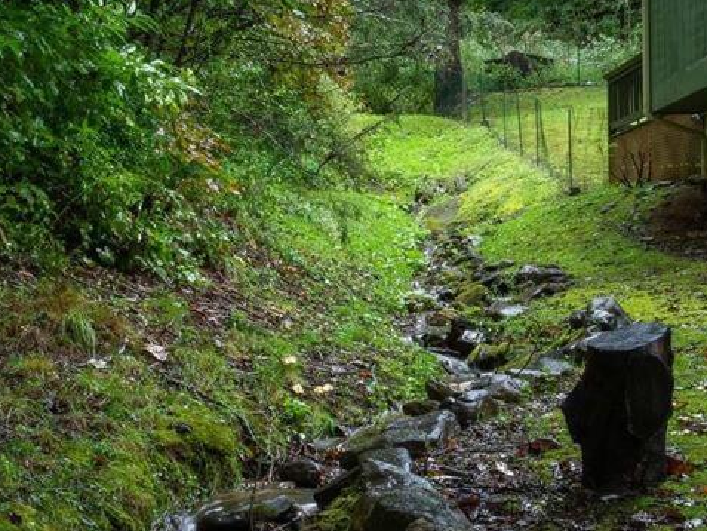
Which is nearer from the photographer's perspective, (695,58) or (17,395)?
(17,395)

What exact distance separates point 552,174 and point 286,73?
8.50 metres

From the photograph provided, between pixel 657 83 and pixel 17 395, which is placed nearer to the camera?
pixel 17 395

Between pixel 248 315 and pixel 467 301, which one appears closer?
pixel 248 315

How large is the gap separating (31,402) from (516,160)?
60.9ft

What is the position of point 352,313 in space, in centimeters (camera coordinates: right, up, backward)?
(-2, -54, -1149)

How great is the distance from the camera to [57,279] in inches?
324

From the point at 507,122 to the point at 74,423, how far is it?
81.8 feet

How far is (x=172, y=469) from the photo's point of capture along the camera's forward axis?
6.34m

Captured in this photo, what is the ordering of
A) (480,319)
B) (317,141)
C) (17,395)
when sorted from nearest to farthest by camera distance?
(17,395) → (480,319) → (317,141)

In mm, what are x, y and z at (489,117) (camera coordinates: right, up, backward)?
(4166, 4509, -32053)

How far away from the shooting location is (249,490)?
6703 mm

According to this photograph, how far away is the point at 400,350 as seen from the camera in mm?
10376

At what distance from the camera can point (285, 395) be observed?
320 inches

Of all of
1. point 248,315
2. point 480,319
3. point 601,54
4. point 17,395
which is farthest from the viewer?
point 601,54

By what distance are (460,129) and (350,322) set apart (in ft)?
64.6

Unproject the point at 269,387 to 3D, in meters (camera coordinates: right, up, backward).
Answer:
(-0.67, -0.96, -8.07)

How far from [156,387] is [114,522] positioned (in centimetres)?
171

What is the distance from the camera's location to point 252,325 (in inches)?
367

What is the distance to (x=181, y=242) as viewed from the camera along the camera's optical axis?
10283mm

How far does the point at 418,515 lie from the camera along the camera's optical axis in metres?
4.34

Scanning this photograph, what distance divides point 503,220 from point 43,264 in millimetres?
11490

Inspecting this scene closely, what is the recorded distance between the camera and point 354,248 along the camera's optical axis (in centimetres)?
1537
